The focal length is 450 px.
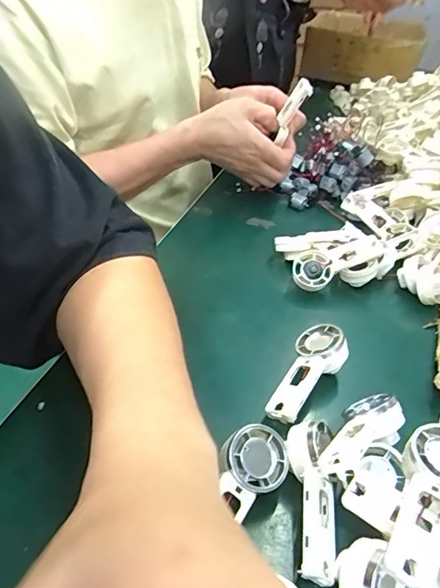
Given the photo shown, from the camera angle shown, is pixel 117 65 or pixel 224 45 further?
pixel 224 45

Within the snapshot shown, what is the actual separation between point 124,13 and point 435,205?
0.427 metres

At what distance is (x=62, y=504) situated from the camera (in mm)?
265

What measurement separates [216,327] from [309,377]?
10.3 centimetres

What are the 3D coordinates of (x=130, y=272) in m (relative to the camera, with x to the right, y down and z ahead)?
(-0.059, -0.014, 0.305)

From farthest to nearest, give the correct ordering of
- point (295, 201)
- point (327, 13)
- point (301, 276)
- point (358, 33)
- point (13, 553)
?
1. point (327, 13)
2. point (358, 33)
3. point (295, 201)
4. point (301, 276)
5. point (13, 553)

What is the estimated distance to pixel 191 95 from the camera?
69.0 centimetres

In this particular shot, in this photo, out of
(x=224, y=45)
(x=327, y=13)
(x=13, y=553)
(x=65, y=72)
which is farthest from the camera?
(x=327, y=13)

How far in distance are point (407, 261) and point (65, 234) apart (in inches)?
13.23

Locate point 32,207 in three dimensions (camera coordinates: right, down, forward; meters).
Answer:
(-0.109, -0.050, 0.272)

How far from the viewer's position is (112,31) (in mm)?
547

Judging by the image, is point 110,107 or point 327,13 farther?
point 327,13

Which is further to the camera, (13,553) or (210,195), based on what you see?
(210,195)

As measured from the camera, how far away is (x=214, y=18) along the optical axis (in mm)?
889

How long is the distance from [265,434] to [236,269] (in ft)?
0.799

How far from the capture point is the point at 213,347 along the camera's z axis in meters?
0.383

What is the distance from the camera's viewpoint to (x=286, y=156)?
22.48 inches

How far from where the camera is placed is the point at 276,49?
3.169 ft

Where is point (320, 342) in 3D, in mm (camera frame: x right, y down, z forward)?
(80, 39, 355)

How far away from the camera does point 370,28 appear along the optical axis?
3.153ft

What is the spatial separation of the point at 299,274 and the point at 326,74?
964 millimetres

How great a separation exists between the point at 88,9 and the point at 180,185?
0.834 feet

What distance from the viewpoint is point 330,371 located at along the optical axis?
0.346 m
